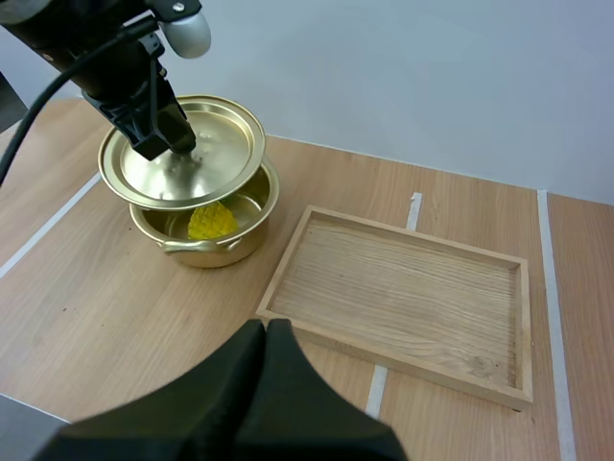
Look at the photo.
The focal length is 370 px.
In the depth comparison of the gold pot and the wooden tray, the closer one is the wooden tray.
